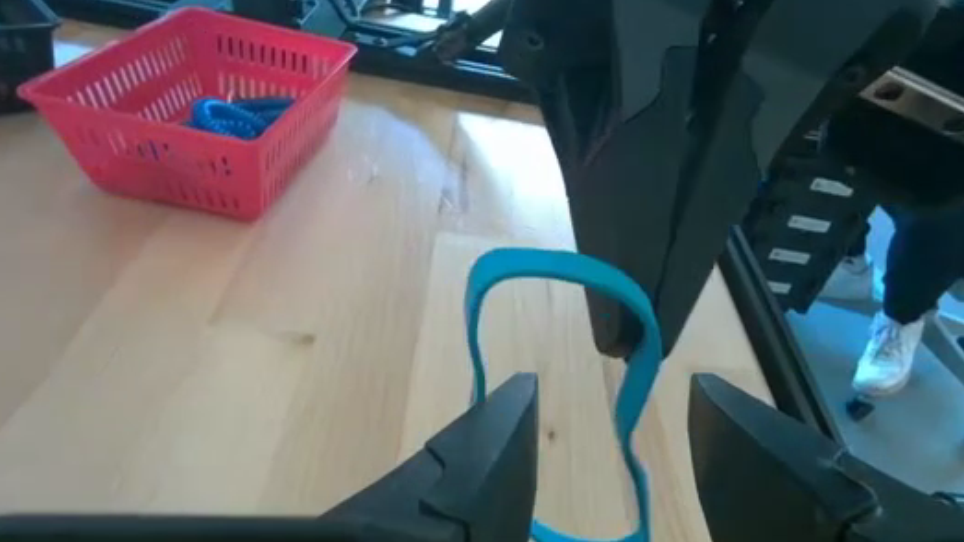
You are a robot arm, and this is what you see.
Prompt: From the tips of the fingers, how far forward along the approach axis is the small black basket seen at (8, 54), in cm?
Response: ~26.8 centimeters.

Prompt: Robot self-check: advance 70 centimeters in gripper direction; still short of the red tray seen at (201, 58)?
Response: Nope.

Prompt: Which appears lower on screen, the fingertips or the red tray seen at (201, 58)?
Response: The fingertips.

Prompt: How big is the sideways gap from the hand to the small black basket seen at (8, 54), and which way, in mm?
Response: Left by 325 millimeters.

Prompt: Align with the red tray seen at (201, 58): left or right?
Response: Left.

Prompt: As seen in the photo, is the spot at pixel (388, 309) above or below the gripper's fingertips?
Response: Above.

